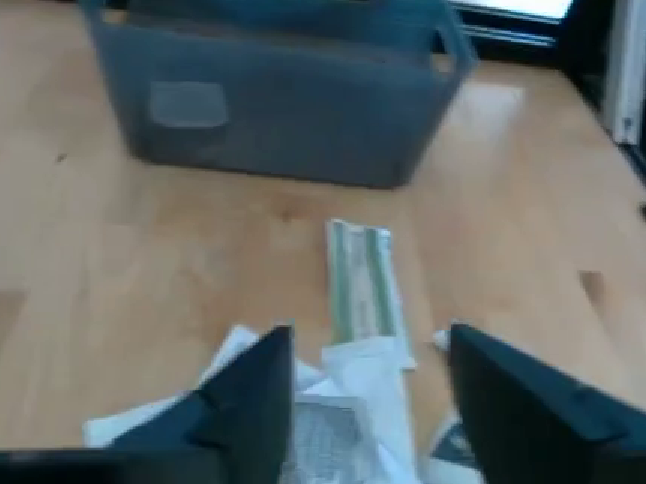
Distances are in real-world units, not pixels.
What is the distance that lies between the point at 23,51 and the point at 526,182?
1.177 ft

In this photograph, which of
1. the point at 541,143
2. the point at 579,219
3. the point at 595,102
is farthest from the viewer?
the point at 595,102

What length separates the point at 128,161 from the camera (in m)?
0.282

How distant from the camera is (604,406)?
6.6 centimetres

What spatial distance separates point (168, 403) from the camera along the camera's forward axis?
0.606 ft

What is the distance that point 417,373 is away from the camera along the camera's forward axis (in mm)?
213

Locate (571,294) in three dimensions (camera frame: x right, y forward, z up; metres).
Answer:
(0.135, 0.261, -0.029)

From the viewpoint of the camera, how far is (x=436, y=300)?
244 mm

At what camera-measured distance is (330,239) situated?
26.0cm

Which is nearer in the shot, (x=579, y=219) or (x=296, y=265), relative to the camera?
(x=296, y=265)

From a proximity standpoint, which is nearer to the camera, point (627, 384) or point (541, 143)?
point (627, 384)

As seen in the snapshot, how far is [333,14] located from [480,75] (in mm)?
158

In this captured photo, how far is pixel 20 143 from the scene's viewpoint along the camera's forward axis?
0.278 metres

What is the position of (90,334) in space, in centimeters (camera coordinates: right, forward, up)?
(-9.8, 20.3, -3.9)

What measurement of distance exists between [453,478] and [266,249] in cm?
13.6

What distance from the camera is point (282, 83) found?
243 millimetres

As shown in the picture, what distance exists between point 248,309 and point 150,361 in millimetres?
48
